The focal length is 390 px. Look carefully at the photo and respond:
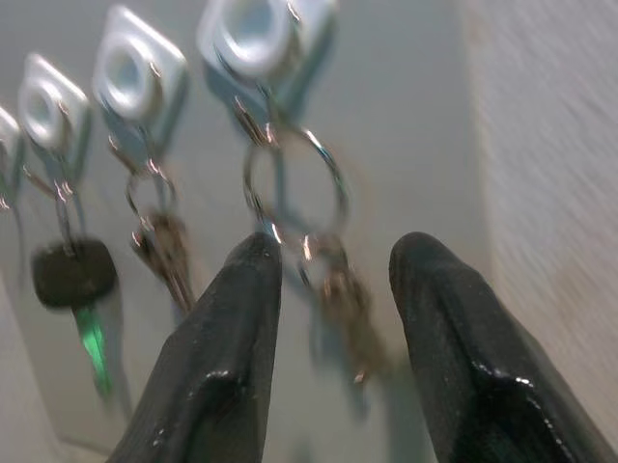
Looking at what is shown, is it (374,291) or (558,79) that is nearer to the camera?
(558,79)

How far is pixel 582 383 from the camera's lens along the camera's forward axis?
0.109 metres

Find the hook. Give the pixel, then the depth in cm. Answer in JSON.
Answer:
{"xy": [259, 37], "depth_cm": 12.3}

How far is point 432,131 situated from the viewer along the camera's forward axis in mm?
109

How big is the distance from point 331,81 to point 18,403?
32.5 cm

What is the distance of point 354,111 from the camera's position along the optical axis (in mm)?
117

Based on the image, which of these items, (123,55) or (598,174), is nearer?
(598,174)

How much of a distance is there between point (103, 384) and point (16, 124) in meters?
0.146

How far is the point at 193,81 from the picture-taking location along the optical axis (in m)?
0.143

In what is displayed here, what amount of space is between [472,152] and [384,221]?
3.1 centimetres

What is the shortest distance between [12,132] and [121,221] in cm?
8.6

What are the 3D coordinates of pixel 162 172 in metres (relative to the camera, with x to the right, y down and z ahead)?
(-0.060, -0.022, 0.159)

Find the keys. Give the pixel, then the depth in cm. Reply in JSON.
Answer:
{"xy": [333, 280], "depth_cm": 13.1}

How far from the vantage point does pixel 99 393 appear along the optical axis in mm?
220

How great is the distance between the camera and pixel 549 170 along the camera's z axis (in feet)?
0.332

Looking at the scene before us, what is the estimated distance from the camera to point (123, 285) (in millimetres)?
190

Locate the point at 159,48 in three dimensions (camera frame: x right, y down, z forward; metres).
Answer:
(-0.055, -0.066, 0.143)

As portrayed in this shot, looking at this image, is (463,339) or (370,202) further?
(370,202)

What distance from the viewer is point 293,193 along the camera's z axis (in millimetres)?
132
